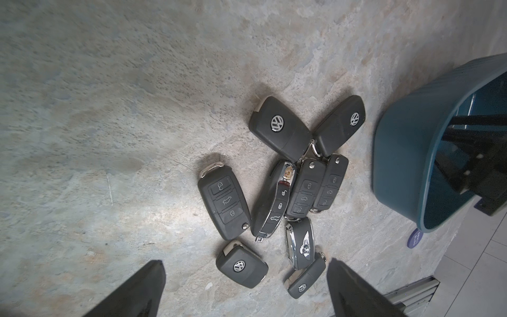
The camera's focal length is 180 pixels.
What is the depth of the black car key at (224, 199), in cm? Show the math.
Real size ≈ 6.7 cm
Opposite edges: (209, 165), (239, 234)
Size in the image = √((239 − 209)² + (234 − 165)²) = 75 px
Depth = focal length × real size ÷ size in the image = 180 × 6.7 ÷ 75 = 16.1 cm
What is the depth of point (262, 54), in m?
0.141
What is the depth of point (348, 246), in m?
0.282
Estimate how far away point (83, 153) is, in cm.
11.5
